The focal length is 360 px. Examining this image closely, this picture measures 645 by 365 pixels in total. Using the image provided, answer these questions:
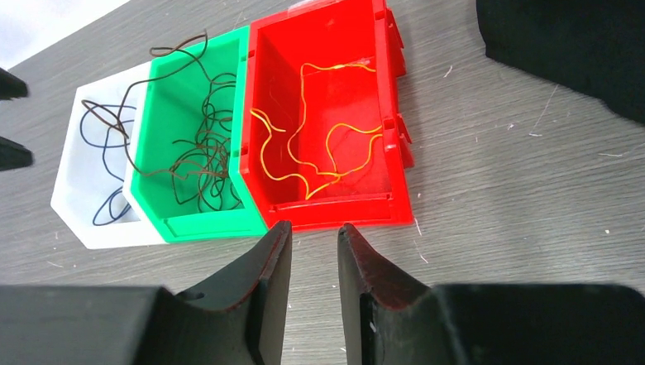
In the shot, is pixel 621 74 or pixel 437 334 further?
pixel 621 74

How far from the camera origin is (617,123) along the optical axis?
25.1cm

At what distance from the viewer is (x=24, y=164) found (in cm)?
23.1

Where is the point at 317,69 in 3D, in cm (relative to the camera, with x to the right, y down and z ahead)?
(-0.5, -11.4, 36.1)

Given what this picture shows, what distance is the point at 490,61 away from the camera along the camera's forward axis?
301 mm

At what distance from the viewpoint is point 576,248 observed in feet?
0.788

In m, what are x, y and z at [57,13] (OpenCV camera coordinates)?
(-0.451, -0.287, 0.602)

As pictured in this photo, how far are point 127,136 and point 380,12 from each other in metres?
0.335

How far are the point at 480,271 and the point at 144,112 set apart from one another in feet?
1.083

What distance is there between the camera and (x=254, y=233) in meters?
0.313

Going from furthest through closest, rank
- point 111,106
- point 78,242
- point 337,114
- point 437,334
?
point 78,242
point 111,106
point 337,114
point 437,334

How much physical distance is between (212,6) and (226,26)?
0.051m

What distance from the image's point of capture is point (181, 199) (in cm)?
36.6

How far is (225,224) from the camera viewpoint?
1.049ft

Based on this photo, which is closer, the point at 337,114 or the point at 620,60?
the point at 620,60

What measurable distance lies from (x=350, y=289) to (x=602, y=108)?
264 mm

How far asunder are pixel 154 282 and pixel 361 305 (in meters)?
0.375

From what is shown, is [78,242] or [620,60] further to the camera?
[78,242]

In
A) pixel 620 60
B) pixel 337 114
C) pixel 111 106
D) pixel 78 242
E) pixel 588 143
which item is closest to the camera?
pixel 620 60

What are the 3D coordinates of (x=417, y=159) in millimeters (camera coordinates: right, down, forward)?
(80, -20, 304)

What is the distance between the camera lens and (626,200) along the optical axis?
237 millimetres

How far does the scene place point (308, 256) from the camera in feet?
1.045

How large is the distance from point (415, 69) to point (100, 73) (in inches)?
19.13
